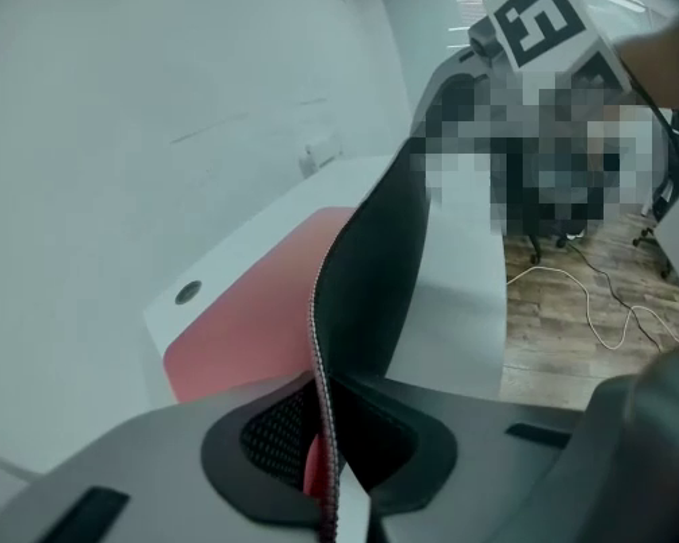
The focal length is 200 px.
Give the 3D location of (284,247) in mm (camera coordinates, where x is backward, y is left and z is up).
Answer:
(-362, 99, 45)

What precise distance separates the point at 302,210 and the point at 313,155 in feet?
1.92

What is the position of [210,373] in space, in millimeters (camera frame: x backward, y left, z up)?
(-190, 145, -119)

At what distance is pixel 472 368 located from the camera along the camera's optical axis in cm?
14.6

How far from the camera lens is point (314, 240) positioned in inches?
13.89

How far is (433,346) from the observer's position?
0.556 feet

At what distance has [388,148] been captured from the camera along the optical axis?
1.88 metres

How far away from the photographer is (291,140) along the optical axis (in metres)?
0.81

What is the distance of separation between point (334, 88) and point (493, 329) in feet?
4.88

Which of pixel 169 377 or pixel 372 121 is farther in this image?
pixel 372 121

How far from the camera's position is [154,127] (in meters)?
0.35

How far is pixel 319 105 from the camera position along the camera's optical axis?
0.94 metres

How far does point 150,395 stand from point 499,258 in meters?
0.88

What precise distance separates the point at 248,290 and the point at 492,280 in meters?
0.32

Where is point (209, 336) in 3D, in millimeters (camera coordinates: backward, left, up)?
(-235, 175, -89)

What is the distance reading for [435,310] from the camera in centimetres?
19.6

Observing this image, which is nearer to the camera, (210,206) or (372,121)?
(210,206)

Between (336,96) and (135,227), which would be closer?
(135,227)

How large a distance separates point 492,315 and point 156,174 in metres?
0.74

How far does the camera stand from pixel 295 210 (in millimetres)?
493

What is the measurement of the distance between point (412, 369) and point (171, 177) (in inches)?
27.19

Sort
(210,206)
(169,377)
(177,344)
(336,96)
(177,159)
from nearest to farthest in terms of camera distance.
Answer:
(169,377) < (177,344) < (177,159) < (210,206) < (336,96)

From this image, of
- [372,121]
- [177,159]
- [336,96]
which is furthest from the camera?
[372,121]
